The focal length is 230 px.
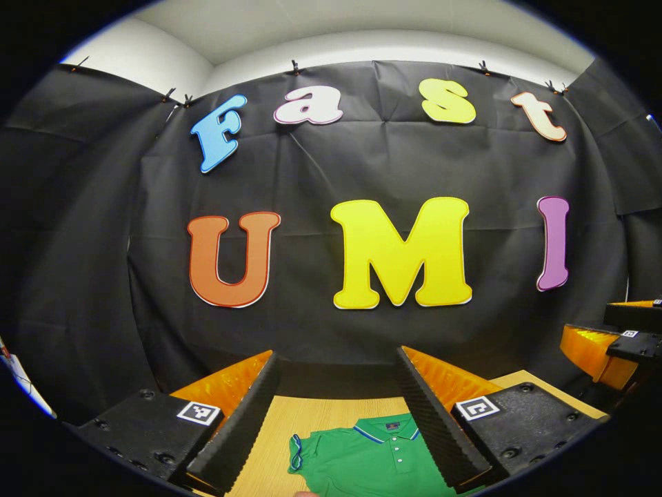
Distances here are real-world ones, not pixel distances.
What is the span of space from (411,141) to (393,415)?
777 mm

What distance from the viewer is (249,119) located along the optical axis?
1.707 feet

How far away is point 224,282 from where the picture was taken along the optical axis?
481 millimetres

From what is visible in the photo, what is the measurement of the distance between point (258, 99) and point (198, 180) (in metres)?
0.35

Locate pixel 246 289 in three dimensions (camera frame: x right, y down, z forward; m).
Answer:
(-0.197, 0.107, 0.477)

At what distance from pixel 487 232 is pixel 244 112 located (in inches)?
30.66

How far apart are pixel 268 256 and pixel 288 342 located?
23.0 cm

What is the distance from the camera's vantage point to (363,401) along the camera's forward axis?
440 mm

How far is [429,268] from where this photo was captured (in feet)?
1.45

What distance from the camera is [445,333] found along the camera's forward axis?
1.386 ft

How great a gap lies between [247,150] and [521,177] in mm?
777

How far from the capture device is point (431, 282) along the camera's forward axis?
0.44 m

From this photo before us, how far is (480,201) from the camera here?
0.44 metres

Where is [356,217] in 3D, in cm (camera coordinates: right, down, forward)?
(5.6, -7.7, 47.7)

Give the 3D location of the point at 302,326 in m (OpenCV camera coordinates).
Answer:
(-0.065, 0.197, 0.463)

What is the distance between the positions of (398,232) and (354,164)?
21.1cm

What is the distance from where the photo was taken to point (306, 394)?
1.488ft

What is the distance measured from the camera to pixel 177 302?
477 millimetres
